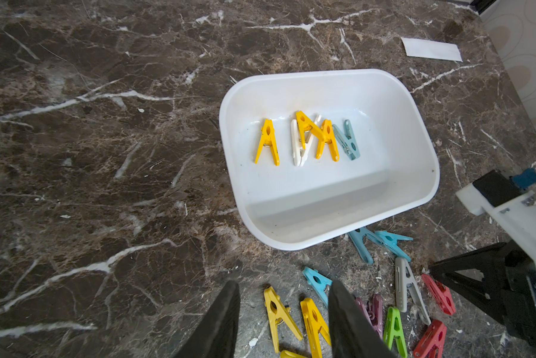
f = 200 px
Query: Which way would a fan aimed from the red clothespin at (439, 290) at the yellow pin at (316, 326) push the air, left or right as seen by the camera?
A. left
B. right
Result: A
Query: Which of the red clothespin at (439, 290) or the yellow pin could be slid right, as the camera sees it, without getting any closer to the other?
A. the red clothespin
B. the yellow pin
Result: A
